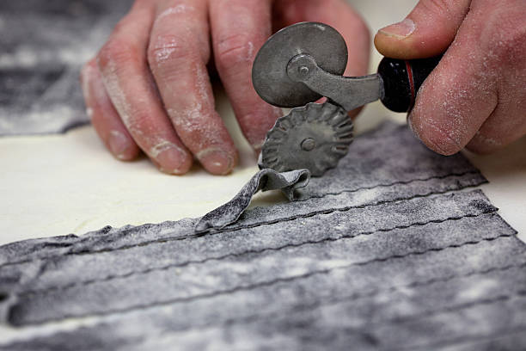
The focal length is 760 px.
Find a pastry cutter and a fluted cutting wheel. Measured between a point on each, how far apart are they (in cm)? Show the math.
Pastry cutter: at (314, 79), depth: about 29.4 cm
Fluted cutting wheel: at (308, 139), depth: about 30.4 cm
Offset across the image: about 2.3 cm
Depth offset = 30.4 - 29.4 = 1.0 cm
Straight-line distance = sqrt(offset across the image^2 + depth offset^2) = sqrt(2.3^2 + 1.0^2) = 2.5 cm
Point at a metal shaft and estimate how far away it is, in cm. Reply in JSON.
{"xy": [335, 83], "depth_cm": 29.8}
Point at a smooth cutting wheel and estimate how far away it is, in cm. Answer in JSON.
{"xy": [286, 52], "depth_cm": 28.8}
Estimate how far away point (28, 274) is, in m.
0.259
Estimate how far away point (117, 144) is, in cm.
34.8
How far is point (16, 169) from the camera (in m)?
0.341
